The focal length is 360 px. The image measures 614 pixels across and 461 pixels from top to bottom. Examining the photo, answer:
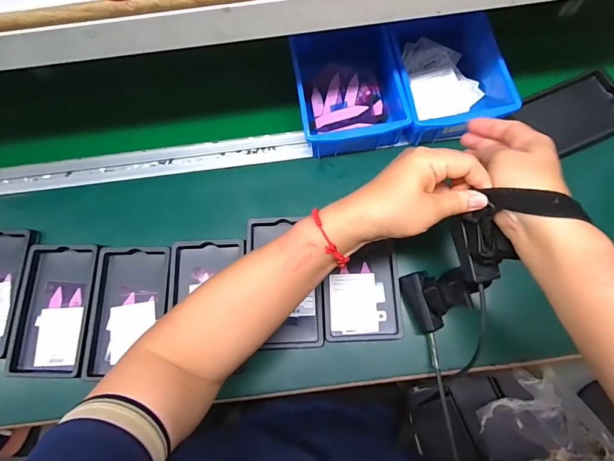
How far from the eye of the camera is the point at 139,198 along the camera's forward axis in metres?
0.514

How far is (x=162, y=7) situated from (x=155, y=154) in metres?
0.248

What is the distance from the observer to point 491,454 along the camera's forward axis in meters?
0.671

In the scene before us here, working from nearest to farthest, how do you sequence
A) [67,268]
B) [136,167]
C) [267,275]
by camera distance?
[267,275], [67,268], [136,167]

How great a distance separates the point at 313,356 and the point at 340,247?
7.87 inches

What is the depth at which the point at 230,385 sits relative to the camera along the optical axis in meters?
0.424

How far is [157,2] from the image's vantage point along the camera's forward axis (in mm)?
307

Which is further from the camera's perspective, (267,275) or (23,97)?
(23,97)

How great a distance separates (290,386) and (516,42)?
0.771 meters

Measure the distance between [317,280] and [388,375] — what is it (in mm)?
187

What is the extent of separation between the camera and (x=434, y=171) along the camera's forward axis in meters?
0.288

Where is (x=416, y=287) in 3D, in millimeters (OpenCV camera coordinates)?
(129, 66, 420)

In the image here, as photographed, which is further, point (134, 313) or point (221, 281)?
point (134, 313)

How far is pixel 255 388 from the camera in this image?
429mm

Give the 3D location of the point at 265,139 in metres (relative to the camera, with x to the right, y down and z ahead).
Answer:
(-0.058, -0.130, 0.519)

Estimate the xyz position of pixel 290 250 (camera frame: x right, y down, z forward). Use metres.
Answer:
(-0.013, 0.017, 0.308)

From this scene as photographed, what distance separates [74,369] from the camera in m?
0.435

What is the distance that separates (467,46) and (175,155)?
1.460ft

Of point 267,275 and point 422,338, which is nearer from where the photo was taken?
point 267,275

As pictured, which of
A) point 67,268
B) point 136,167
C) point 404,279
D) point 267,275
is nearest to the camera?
point 267,275

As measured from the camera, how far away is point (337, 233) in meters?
0.296

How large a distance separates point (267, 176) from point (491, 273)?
0.309m

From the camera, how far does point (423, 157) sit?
285 mm
